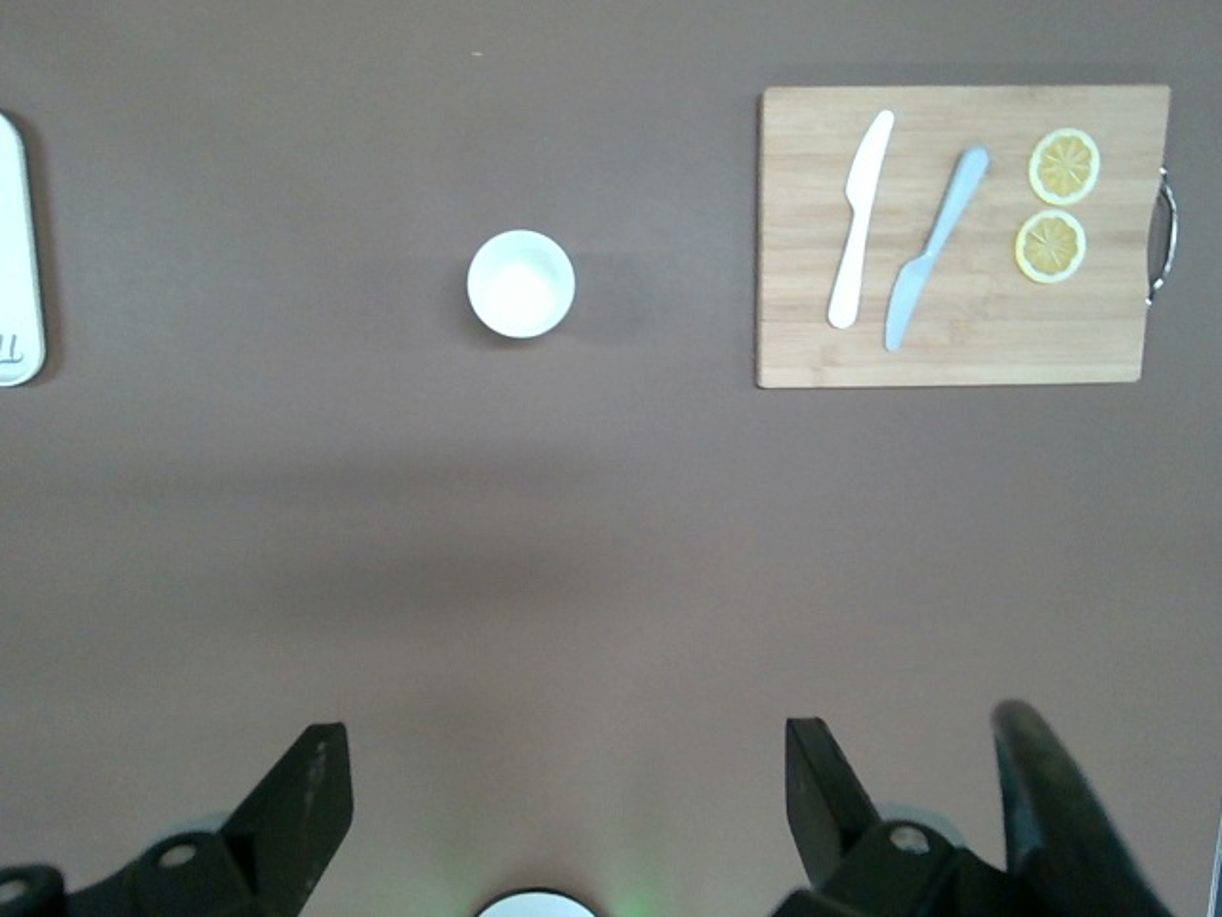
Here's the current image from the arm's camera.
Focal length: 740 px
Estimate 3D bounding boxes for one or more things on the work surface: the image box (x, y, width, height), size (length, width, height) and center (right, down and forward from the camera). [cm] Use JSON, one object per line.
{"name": "wooden cutting board", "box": [758, 86, 412, 302], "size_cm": [32.9, 23.7, 1.6], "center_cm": [28.6, -18.0, 60.4]}

